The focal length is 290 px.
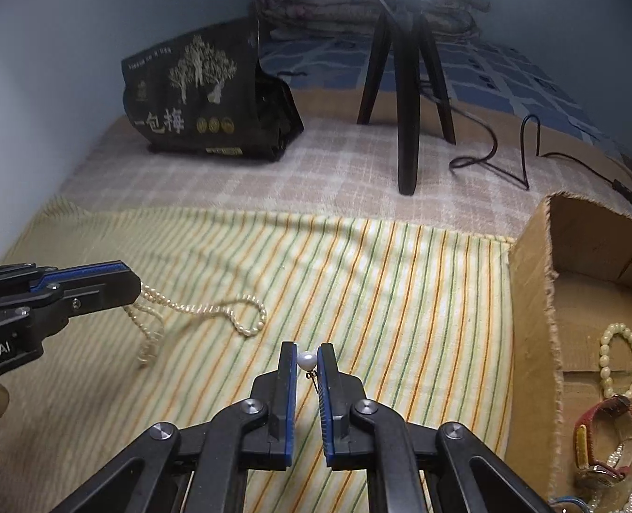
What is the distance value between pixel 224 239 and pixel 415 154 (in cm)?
17.0

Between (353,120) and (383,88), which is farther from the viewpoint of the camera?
(383,88)

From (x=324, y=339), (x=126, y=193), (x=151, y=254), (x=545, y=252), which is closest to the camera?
(x=545, y=252)

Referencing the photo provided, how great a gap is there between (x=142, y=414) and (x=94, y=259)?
0.560 feet

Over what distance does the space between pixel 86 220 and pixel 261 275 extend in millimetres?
251

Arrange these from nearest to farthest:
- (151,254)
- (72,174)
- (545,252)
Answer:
(545,252)
(151,254)
(72,174)

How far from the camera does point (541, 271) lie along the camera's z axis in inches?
4.11

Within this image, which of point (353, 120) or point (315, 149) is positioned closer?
point (315, 149)

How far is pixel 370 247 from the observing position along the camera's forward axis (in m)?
0.188

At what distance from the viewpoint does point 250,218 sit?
0.219m

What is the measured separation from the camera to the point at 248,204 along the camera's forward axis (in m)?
0.237

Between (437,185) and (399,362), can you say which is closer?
(399,362)

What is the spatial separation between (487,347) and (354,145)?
221mm

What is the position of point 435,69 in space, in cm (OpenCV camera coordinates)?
(11.2, -17.5, 21.0)

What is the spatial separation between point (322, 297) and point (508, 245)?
0.473ft

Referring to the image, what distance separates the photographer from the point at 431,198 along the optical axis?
22.0cm

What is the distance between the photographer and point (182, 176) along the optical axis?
0.920 ft

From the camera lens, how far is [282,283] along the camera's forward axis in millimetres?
183

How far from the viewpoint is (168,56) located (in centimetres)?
22.8

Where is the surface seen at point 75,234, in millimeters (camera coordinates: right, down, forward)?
(-280, -32, 252)

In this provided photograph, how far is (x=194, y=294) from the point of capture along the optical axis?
0.188m

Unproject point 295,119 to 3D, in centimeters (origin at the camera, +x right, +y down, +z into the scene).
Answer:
(-2.1, -14.7, 28.4)

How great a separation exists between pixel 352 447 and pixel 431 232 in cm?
16.1
